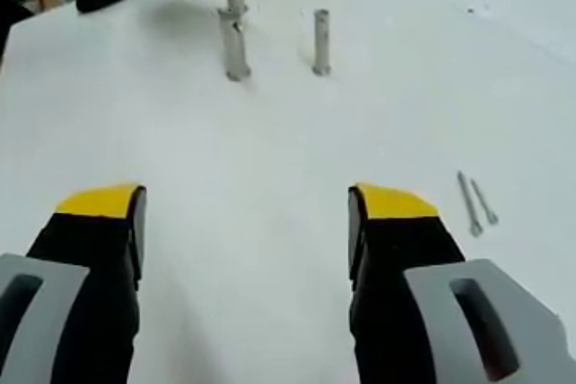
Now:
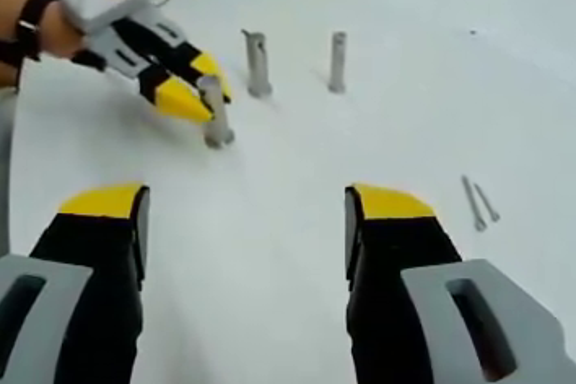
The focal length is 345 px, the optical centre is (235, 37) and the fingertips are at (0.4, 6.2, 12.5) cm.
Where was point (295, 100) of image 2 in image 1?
[278, 82]
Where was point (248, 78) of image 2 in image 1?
[226, 61]
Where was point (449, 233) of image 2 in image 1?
[452, 233]
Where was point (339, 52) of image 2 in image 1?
[322, 31]
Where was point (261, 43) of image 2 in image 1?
[236, 23]
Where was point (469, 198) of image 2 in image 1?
[465, 197]
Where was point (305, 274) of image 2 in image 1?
[302, 261]
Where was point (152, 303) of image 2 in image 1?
[148, 299]
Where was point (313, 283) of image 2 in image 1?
[312, 271]
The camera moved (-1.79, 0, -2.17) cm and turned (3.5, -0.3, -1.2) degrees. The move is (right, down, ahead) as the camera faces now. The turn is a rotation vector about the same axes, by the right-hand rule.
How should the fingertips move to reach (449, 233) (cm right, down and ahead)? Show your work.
Match in image 1: (452, 233)
Lens distortion: too large to triangulate
Estimated depth ≈ 17.2 cm
Right of the camera ≈ 14.5 cm
Down from the camera ≈ 13.3 cm
Offset = (right, down, depth) − fingertips = (14.5, 13.3, 17.2) − (0.4, 6.2, 12.5) = (14.1, 7.1, 4.7) cm
Between the fingers? no
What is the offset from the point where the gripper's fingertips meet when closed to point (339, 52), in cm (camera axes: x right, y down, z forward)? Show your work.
Match in image 1: (322, 31)
Lens distortion: too large to triangulate
Estimated depth ≈ 32.2 cm
Right of the camera ≈ 10.0 cm
Down from the camera ≈ 1.5 cm
Offset = (right, down, depth) − fingertips = (10.0, 1.5, 32.2) − (0.4, 6.2, 12.5) = (9.6, -4.7, 19.7) cm
Between the fingers? no
